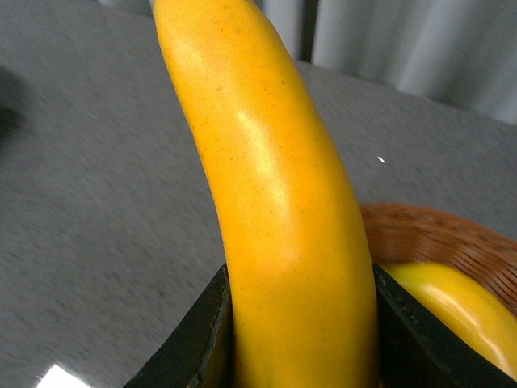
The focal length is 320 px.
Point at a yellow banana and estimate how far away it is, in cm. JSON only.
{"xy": [274, 211], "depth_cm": 7.4}
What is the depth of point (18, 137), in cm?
36.6
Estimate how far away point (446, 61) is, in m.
0.35
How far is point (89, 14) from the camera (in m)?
0.50
